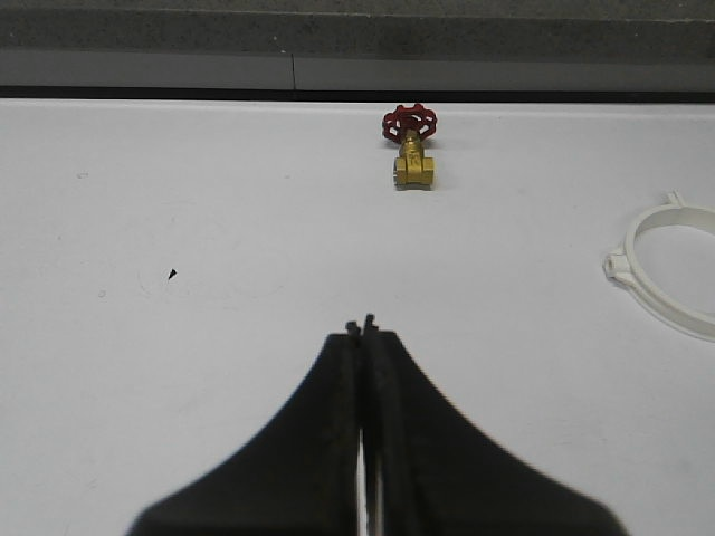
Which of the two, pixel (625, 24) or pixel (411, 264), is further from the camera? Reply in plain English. In terms of distance to the camera, between pixel (625, 24) and pixel (411, 264) the larger belongs to pixel (625, 24).
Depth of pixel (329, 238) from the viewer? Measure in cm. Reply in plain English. The z-distance from the camera to pixel (329, 238) is 45.2 cm.
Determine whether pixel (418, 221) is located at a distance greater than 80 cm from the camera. no
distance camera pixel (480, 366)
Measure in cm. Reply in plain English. The distance from the camera to pixel (480, 366) is 37.8 cm.
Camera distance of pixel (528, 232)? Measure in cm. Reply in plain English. In this image, the depth of pixel (528, 232) is roughly 46.1 cm.
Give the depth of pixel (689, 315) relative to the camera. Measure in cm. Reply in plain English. Along the camera's viewing axis, pixel (689, 315) is 39.4 cm out.
